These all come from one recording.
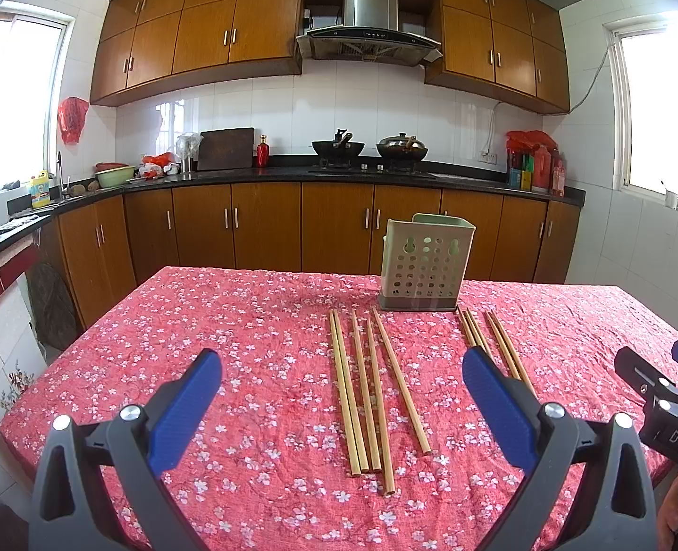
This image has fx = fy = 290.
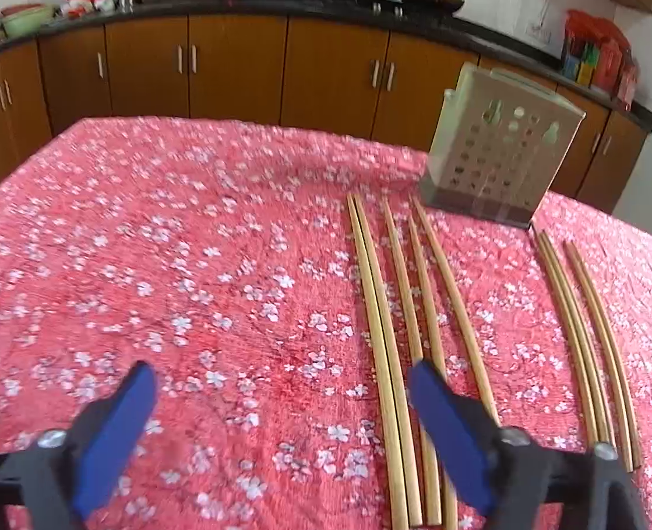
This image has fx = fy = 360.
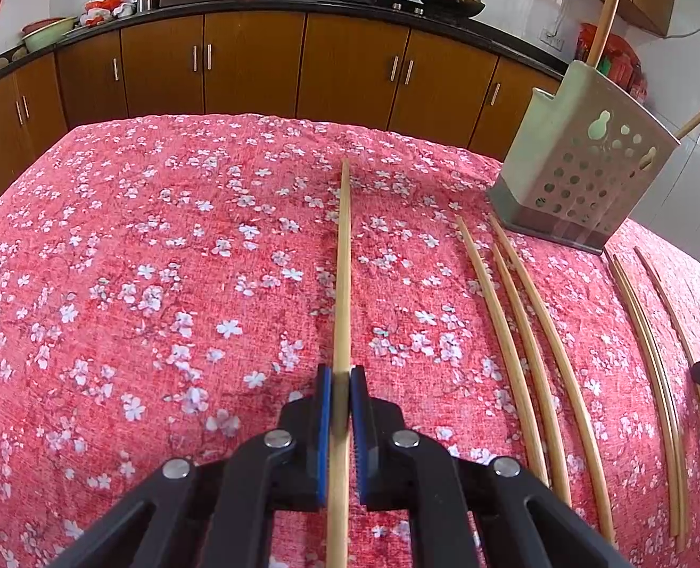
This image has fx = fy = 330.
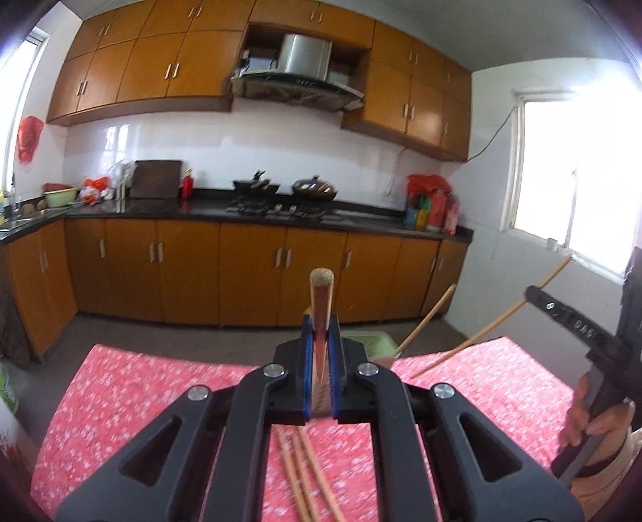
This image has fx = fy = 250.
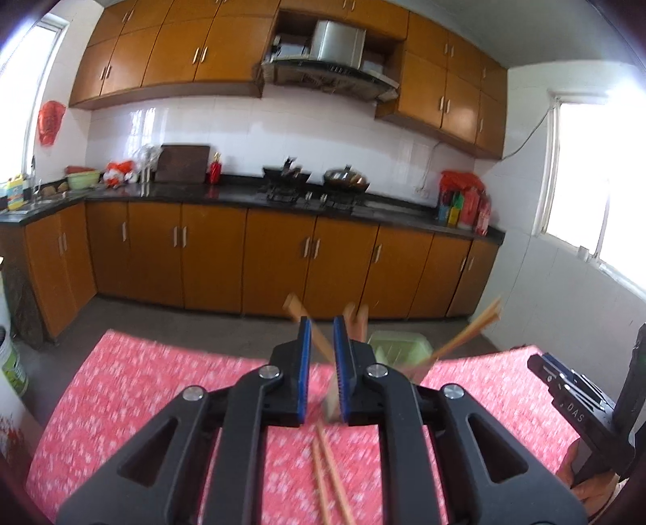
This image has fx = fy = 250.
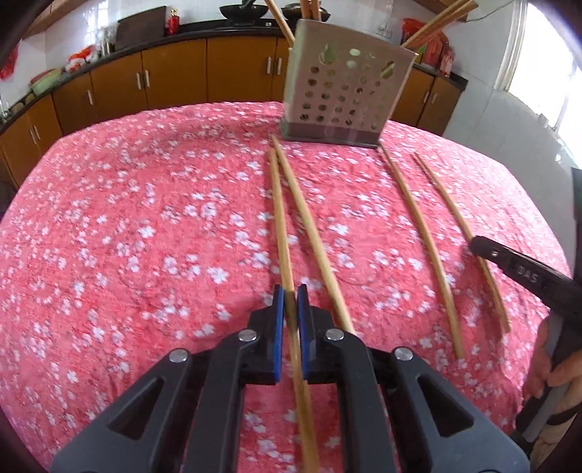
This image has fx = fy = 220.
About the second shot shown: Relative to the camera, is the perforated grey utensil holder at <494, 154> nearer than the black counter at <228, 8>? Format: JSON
{"result": true}
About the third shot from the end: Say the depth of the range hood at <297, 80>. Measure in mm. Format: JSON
{"result_mm": 1204}
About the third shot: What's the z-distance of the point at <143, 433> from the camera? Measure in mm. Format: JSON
{"result_mm": 98}
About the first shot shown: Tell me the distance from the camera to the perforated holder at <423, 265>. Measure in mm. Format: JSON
{"result_mm": 420}
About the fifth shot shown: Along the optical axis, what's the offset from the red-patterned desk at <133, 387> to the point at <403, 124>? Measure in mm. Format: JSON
{"result_mm": 1343}
